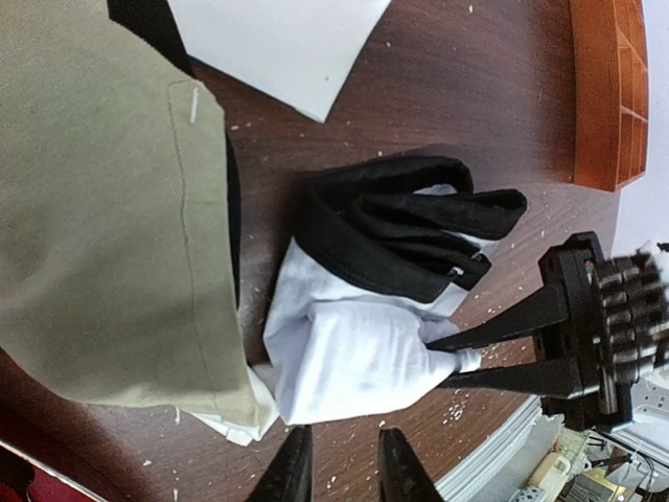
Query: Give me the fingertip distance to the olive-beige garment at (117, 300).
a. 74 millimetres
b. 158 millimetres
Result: a. 74 millimetres
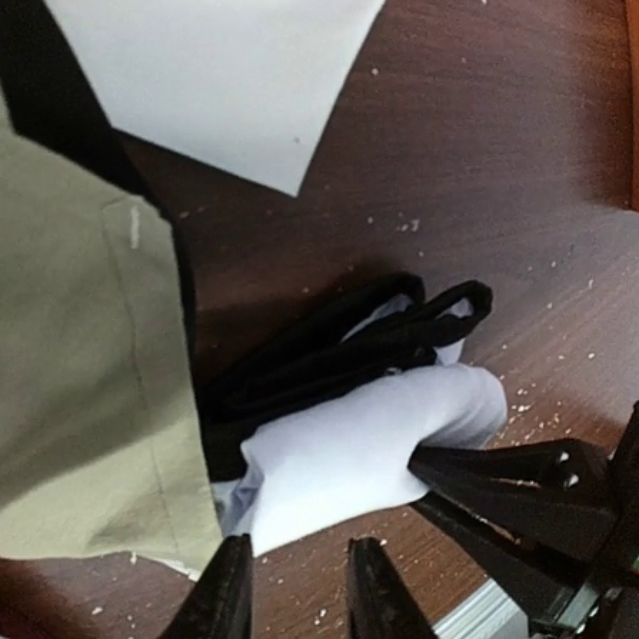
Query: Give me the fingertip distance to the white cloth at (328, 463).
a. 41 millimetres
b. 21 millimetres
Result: a. 41 millimetres
